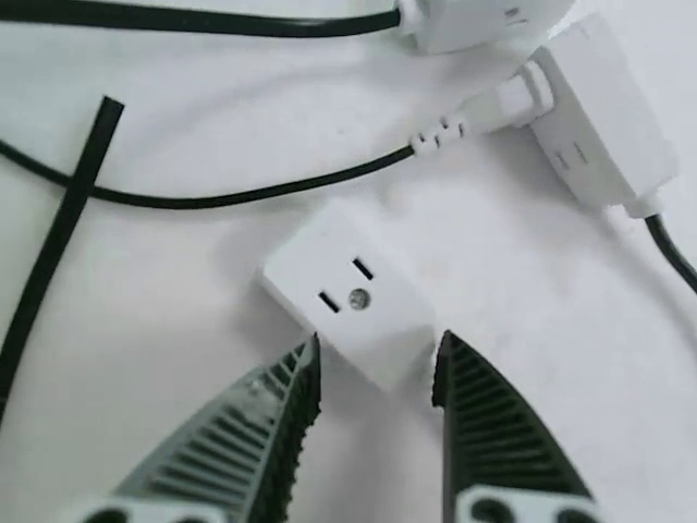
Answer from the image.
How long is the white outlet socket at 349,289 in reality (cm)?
5.0 cm end to end.
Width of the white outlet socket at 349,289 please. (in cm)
My estimate is 2.8 cm.
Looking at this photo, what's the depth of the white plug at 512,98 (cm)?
Depth: 14.7 cm.
